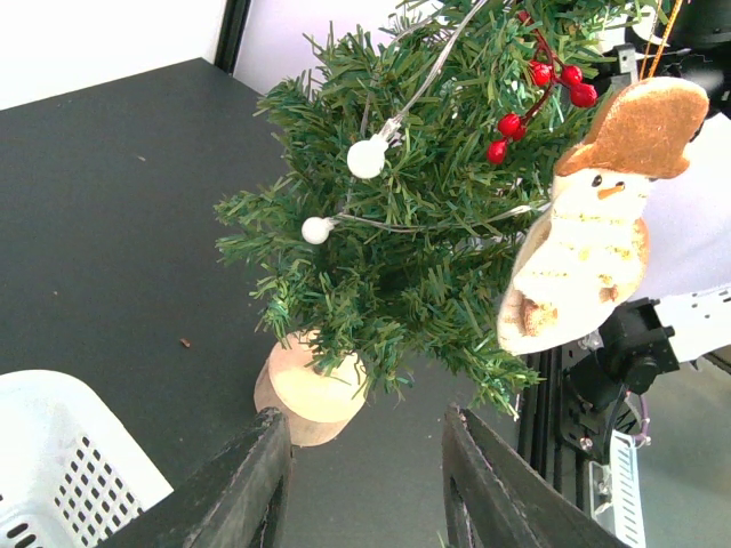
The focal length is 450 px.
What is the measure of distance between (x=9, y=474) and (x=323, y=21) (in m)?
0.752

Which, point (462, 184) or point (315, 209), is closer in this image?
point (462, 184)

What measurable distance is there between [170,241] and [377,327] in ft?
1.181

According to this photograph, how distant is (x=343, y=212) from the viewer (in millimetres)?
246

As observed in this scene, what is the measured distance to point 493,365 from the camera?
0.813 feet

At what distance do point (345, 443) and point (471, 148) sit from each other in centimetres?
32.5

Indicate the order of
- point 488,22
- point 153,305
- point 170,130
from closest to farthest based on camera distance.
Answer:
1. point 488,22
2. point 153,305
3. point 170,130

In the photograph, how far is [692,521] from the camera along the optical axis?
540 mm

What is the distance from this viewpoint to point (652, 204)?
75.0cm

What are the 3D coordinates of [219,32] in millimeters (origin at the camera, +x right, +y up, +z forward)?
(-268, 444, 806)

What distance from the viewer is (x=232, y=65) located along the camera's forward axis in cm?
84.3

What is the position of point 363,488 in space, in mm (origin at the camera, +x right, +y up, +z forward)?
(-4, -187, 397)

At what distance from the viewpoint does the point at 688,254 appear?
0.775 metres

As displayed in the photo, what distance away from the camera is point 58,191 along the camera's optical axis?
47.1 centimetres

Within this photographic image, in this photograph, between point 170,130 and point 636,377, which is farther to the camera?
point 170,130

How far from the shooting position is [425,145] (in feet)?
0.607

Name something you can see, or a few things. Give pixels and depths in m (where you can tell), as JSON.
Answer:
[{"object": "snowman ornament", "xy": [588, 247], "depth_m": 0.179}, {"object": "bead string", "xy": [367, 156]}]

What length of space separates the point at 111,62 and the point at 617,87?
641 millimetres
